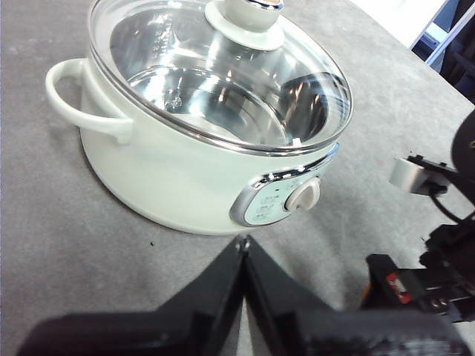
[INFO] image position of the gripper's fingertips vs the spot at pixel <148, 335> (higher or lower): Higher.
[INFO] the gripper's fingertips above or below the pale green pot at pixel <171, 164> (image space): Below.
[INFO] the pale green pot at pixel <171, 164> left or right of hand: Left.
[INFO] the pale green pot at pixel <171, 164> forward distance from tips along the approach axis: 12.0 cm.
